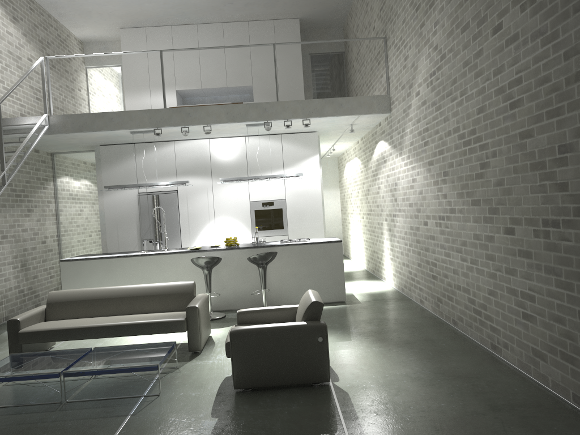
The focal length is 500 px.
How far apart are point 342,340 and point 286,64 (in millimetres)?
7957

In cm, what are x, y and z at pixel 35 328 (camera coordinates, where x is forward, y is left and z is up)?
(545, 276, -121)

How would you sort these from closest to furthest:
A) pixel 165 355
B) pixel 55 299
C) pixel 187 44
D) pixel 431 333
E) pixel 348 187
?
pixel 165 355, pixel 431 333, pixel 55 299, pixel 187 44, pixel 348 187

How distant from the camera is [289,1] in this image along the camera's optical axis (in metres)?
10.9

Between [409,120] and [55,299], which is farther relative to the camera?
[409,120]

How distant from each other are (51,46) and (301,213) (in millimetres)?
6387

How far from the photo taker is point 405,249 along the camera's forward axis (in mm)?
7988

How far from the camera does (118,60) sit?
493 inches

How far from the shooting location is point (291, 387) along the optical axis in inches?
170

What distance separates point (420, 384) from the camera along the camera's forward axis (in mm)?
4175

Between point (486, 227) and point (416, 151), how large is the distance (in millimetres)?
2409

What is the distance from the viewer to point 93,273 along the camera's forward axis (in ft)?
25.6

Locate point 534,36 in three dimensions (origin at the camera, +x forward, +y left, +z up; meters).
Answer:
(3.75, -1.82, 1.35)

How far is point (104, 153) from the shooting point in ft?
31.7

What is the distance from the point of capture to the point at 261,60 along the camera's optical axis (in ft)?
38.8

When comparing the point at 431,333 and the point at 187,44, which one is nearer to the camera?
the point at 431,333

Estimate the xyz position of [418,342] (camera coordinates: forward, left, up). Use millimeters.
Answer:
(5389, -1377, -1346)

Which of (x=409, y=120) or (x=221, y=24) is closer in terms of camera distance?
(x=409, y=120)

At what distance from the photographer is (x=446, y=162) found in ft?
19.1

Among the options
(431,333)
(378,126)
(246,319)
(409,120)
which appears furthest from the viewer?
(378,126)

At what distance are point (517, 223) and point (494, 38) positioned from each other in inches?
64.3

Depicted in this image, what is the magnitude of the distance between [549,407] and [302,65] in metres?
9.77

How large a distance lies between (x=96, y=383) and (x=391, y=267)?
18.6 feet
